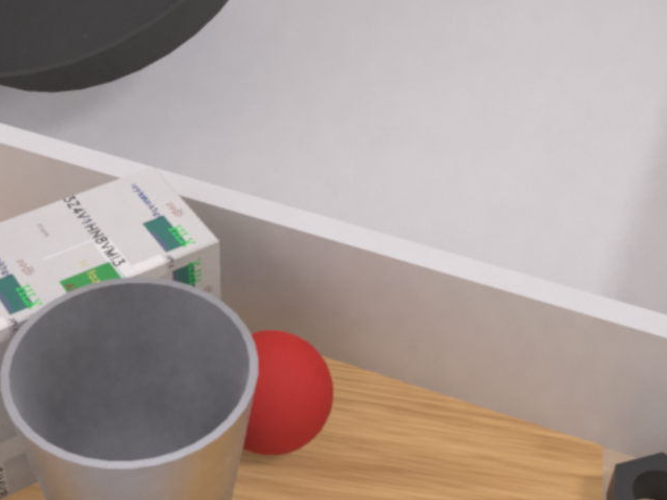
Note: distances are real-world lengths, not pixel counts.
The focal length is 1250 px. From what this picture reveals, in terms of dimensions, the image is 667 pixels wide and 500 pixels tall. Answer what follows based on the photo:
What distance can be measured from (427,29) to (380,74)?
2.37 inches

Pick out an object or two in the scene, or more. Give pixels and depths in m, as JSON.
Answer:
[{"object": "ball", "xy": [287, 394], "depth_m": 0.511}]

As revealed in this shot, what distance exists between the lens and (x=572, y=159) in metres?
0.704

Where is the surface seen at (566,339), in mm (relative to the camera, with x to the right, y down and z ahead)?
(97, 37, 525)

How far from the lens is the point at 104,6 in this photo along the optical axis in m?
0.664

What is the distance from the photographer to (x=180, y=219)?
0.511 m

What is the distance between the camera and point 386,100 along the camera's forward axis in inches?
29.09

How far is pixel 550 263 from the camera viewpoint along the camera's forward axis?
25.21 inches

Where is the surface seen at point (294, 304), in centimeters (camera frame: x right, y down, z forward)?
(-1.8, 2.5, 57.4)

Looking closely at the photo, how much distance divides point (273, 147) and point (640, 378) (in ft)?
0.865

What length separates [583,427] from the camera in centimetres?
55.5

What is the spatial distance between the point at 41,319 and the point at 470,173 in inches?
11.90

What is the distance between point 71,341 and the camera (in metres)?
0.478

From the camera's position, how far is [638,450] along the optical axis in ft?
1.809

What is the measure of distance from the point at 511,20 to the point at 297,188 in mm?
220
